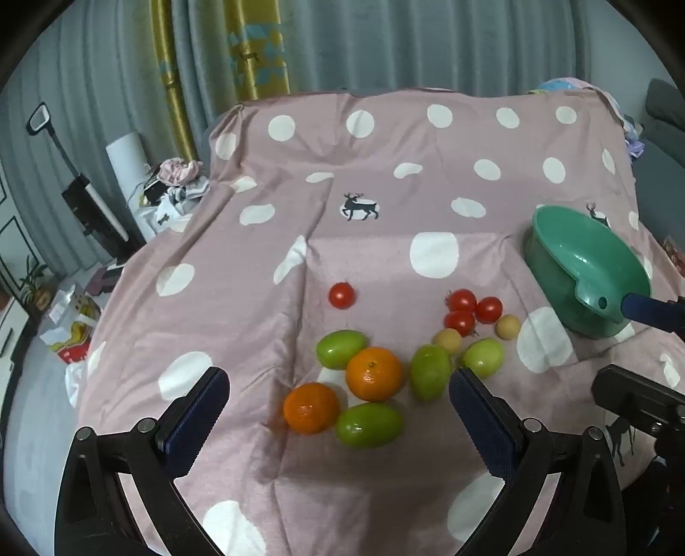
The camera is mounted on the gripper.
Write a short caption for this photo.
A robot gripper reaches toward assorted small fruits and a green basin on a pink cloth with white spots.

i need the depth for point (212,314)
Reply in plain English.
The camera sees point (212,314) at a depth of 29.7 cm.

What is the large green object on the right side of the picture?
A plastic basin

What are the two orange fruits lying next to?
The two orange fruits are lying next to smooth green oval fruits.

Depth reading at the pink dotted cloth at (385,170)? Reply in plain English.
The distance between the camera and the pink dotted cloth at (385,170) comes out to 55.3 cm.

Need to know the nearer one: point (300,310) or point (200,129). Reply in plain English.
Looking at point (300,310) and point (200,129), the camera sits closer to point (300,310).

